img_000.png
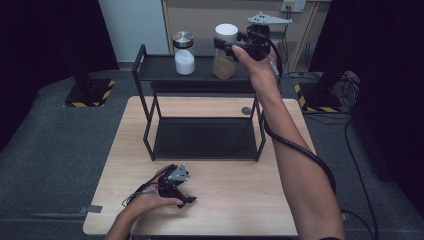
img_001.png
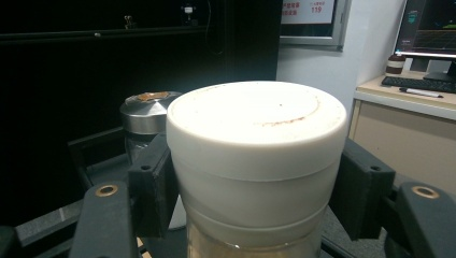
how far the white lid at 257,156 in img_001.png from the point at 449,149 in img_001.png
1375 mm

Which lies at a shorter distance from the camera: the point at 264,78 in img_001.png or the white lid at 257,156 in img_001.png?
the white lid at 257,156 in img_001.png

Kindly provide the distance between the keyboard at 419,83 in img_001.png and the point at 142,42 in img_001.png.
1402 mm

